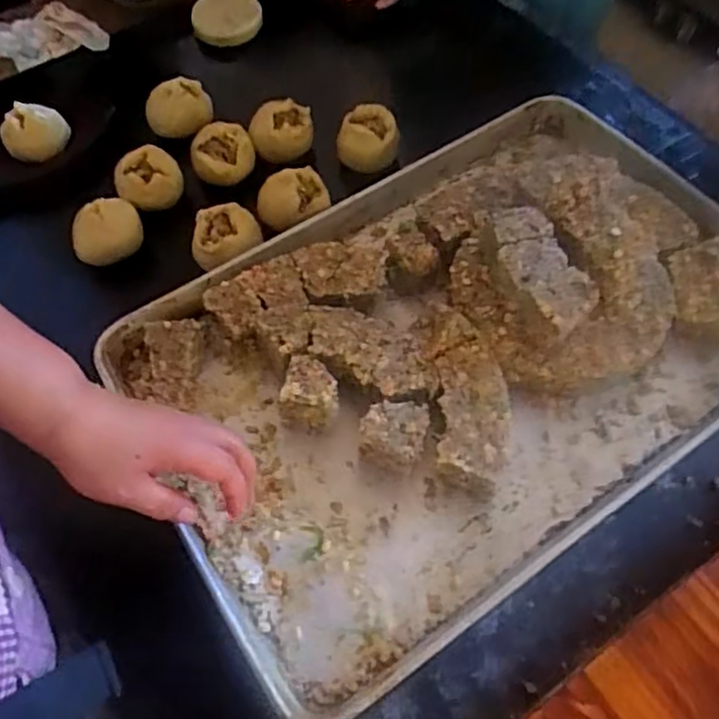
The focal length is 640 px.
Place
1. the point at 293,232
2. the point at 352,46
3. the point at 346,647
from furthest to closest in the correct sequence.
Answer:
1. the point at 352,46
2. the point at 293,232
3. the point at 346,647

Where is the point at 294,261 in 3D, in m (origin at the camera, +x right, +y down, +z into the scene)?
(-0.064, -0.097, 0.634)

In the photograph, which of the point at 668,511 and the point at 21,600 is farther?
the point at 668,511

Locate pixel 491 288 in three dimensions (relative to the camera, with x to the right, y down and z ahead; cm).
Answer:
(12.8, -6.9, 62.1)

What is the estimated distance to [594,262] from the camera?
58.8cm

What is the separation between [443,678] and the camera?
52.2 cm

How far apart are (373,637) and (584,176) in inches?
17.94

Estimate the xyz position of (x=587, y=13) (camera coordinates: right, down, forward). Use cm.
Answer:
(38.9, -59.0, 106.9)

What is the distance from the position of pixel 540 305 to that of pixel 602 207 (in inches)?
4.96

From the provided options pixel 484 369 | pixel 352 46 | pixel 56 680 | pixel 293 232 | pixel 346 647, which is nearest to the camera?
pixel 56 680

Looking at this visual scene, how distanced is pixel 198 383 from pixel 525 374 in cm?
31.1

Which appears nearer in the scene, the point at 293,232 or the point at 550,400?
the point at 550,400

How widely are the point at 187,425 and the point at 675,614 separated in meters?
0.389

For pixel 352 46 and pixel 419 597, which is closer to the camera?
pixel 419 597

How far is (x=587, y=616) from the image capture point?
1.784 feet

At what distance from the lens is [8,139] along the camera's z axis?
764 millimetres

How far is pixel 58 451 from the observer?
1.338 ft

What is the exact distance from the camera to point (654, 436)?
1.941ft

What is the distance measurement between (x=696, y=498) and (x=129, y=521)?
1.673 ft

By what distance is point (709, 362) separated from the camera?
62.8cm

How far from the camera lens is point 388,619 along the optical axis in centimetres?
52.6

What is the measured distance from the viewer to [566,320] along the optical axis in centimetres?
54.9

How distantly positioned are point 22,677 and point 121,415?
0.154 metres
